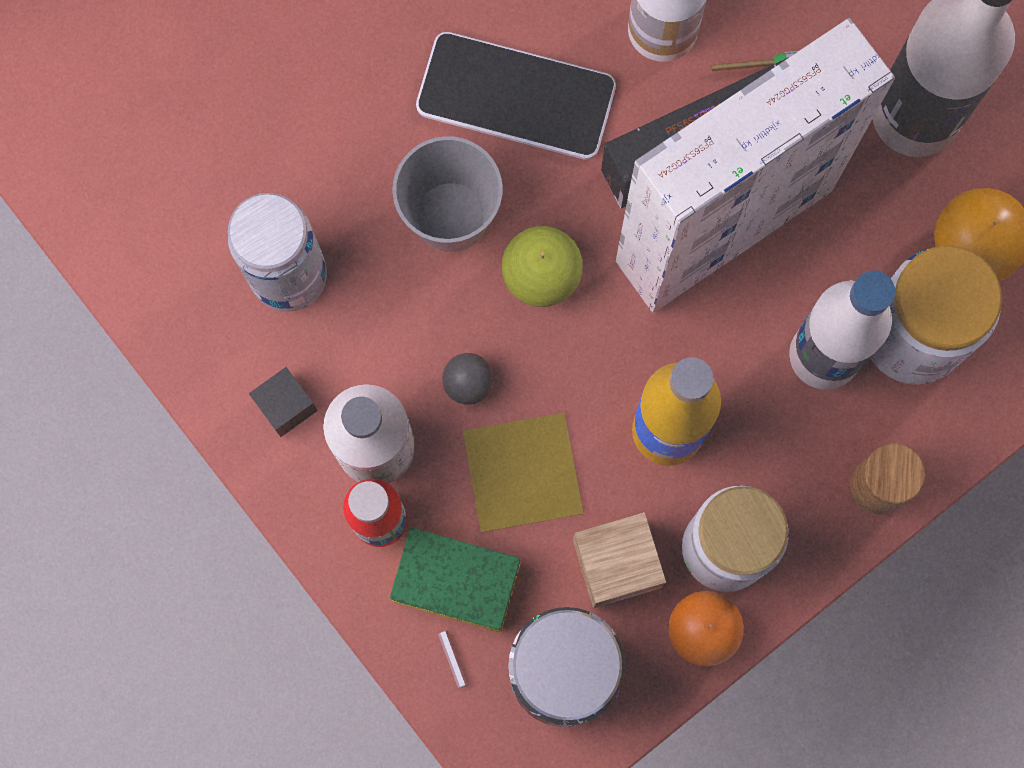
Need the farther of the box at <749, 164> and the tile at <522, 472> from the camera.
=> the tile
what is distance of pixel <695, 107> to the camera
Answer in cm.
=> 159cm
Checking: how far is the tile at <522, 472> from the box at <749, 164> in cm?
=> 37cm
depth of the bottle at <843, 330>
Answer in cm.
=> 147cm
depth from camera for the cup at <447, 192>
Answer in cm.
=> 166cm
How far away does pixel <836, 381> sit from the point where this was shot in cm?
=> 159cm
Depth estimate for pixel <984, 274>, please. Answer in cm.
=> 150cm
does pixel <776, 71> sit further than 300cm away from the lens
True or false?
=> false
